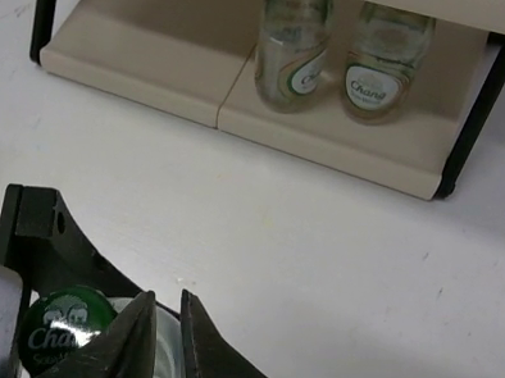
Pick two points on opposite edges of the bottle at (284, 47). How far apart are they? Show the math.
Actual size ≈ 6.1 cm
Endpoints: (257, 43), (324, 53)
Size in the image = √((324 - 257)² + (53 - 43)²) = 68 px
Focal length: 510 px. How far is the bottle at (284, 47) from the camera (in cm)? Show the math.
Depth = focal length × actual size / size in the image = 510 × 6.1 / 68 = 45.8 cm
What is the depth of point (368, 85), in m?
0.460
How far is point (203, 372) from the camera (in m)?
0.089
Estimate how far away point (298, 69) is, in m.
0.462
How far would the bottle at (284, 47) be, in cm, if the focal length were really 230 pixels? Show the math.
Depth = focal length × actual size / size in the image = 230 × 6.1 / 68 = 20.6 cm
